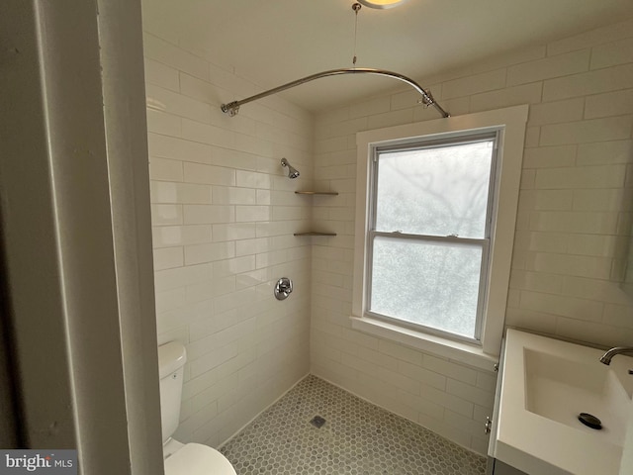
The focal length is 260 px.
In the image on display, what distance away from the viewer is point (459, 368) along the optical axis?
1688 mm

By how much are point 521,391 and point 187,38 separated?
217cm

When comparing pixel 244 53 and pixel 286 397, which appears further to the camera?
pixel 286 397

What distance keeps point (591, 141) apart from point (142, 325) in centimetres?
189

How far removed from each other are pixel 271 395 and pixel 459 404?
1.34 metres

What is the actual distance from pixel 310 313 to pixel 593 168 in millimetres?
2065

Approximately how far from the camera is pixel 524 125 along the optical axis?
1395 mm

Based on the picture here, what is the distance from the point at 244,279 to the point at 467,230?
150 centimetres

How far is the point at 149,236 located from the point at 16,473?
0.78 feet

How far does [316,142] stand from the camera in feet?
7.28

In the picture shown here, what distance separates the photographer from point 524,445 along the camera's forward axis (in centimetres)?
77

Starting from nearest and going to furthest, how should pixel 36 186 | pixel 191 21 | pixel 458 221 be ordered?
pixel 36 186, pixel 191 21, pixel 458 221

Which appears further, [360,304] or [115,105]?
[360,304]

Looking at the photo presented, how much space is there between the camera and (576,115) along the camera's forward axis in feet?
4.23

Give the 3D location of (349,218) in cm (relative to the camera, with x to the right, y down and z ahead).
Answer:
(26, -15, 207)

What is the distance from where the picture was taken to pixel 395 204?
196cm

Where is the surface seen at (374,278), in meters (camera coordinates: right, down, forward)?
(0.46, 0.33, 2.09)

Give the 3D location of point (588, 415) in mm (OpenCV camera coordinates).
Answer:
(1094, 713, 1053)

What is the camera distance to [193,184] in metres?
1.43

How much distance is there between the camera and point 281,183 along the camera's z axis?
1.97m

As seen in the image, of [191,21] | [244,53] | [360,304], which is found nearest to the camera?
[191,21]

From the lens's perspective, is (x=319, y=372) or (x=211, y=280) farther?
(x=319, y=372)

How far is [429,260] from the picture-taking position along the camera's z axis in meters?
1.85
